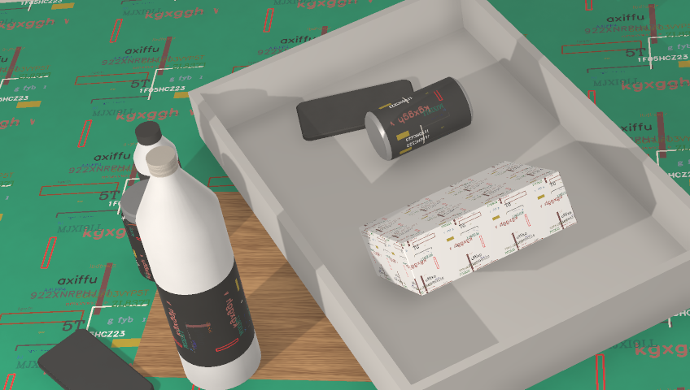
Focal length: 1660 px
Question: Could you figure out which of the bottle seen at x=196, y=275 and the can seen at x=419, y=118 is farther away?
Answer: The can.

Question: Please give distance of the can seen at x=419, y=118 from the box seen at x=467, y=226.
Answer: 0.28 meters.

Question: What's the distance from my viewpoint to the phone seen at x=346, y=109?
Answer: 2.13 meters.

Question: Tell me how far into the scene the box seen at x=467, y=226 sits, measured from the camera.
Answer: 1.78 meters.

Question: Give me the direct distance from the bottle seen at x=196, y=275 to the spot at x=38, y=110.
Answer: 0.63 meters.

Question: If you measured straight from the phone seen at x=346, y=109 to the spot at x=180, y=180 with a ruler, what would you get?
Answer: 0.51 meters.

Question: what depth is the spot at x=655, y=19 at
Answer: 2.19 meters.

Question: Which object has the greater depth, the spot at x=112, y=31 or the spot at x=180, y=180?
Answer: The spot at x=112, y=31.

